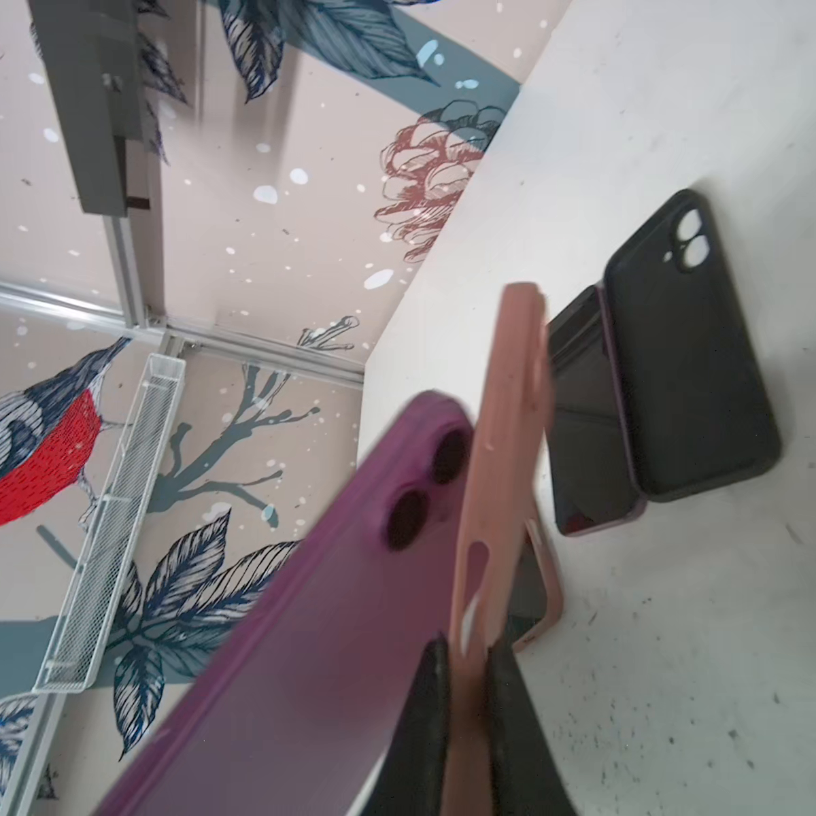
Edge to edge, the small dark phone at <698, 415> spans 3 inches.
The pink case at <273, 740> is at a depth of 4 inches.
